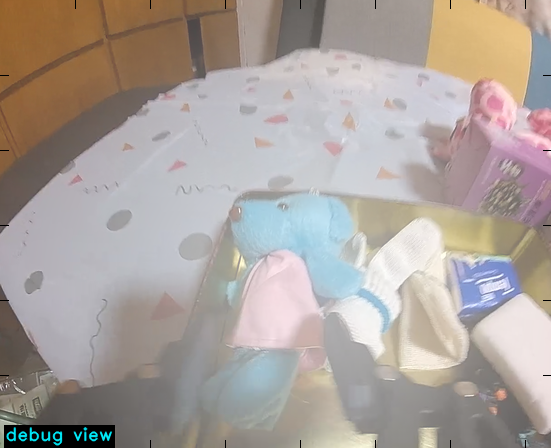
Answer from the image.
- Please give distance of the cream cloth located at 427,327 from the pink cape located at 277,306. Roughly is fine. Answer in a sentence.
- The cream cloth located at 427,327 and the pink cape located at 277,306 sit about 105 millimetres from each other.
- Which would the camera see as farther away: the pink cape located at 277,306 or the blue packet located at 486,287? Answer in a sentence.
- In terms of distance to the camera, between the pink cape located at 277,306 and the blue packet located at 486,287 the larger belongs to the blue packet.
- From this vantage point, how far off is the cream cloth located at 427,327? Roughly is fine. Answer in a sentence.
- The cream cloth located at 427,327 appears at a camera distance of 157 millimetres.
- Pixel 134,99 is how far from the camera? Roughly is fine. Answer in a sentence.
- The image puts pixel 134,99 at a depth of 555 millimetres.
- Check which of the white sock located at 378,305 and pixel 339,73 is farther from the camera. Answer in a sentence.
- Comparing the white sock located at 378,305 with pixel 339,73, the object at greater depth is pixel 339,73.
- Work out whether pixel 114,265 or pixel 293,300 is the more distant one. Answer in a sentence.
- Between pixel 114,265 and pixel 293,300, the greater distance from the camera belongs to pixel 114,265.
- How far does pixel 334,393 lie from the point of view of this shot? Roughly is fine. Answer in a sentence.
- Measured from the camera, pixel 334,393 is 148 millimetres away.
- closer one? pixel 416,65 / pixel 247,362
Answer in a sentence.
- The nearer to the camera, of pixel 416,65 and pixel 247,362, is pixel 247,362.
